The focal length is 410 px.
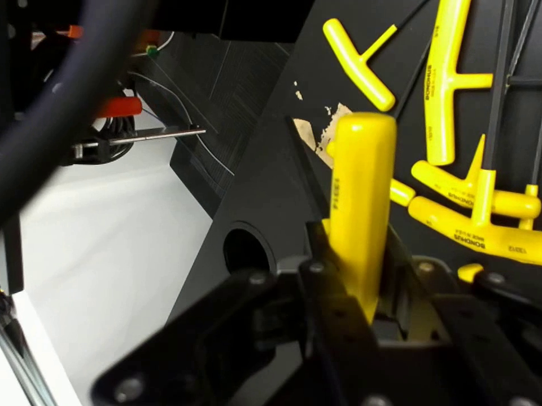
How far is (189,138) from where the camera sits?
1777 millimetres

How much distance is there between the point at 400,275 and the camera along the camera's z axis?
0.13 metres

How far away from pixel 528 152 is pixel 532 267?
0.234ft

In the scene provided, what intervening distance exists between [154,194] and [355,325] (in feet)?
5.29

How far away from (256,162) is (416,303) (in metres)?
0.30

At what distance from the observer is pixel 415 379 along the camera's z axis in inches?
3.34

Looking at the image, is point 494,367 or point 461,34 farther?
point 461,34

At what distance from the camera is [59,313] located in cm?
114.7

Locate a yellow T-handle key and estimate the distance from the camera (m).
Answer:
(362, 186), 0.134 m

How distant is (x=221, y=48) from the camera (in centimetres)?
152.8

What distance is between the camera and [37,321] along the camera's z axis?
1127 mm

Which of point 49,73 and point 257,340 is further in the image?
point 49,73

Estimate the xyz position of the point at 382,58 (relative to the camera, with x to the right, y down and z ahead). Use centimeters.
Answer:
(7.8, -10.1, 29.0)

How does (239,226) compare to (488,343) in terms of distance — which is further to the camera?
(239,226)

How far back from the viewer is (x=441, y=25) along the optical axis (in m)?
0.25

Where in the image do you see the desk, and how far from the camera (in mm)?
[268,180], 399 mm

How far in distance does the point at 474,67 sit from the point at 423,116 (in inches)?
1.63

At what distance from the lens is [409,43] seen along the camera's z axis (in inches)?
10.84

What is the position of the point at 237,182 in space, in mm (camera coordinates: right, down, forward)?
(-35, -21, 433)

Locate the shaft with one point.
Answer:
(309, 168)
